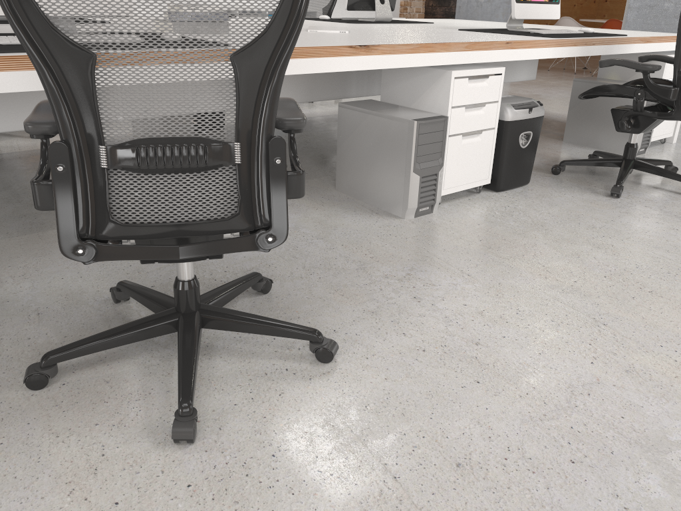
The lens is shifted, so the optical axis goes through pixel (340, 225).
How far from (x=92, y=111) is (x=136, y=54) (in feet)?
0.47

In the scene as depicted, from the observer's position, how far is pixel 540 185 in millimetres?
3271

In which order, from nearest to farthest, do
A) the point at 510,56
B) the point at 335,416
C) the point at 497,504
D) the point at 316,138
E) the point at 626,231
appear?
the point at 497,504
the point at 335,416
the point at 626,231
the point at 510,56
the point at 316,138

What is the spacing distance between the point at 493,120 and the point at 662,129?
6.55ft

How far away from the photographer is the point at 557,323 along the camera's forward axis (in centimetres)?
187

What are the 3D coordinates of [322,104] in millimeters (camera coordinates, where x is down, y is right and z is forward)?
(-1120, -163, 5462)

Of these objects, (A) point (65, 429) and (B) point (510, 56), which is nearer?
(A) point (65, 429)

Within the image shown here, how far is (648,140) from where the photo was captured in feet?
13.2

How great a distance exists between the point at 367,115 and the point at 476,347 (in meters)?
1.38

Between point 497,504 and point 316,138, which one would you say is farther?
point 316,138

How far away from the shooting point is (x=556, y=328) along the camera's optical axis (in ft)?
6.02

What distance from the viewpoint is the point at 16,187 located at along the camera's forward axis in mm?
2936

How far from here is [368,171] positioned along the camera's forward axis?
283 cm

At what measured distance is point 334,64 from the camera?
2200mm

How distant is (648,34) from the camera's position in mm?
3975

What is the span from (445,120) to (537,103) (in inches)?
29.6

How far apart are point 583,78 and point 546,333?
2979mm

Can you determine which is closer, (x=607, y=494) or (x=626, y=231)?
(x=607, y=494)

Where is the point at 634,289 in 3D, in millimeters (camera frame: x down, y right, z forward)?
(227, 1053, 2108)

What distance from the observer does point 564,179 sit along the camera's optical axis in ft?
11.1

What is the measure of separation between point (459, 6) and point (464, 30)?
17.7 ft

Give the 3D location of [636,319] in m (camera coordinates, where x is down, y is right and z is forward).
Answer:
(0.30, 0.95, 1.90)

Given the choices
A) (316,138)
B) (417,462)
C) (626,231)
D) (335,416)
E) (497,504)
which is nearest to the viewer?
(497,504)
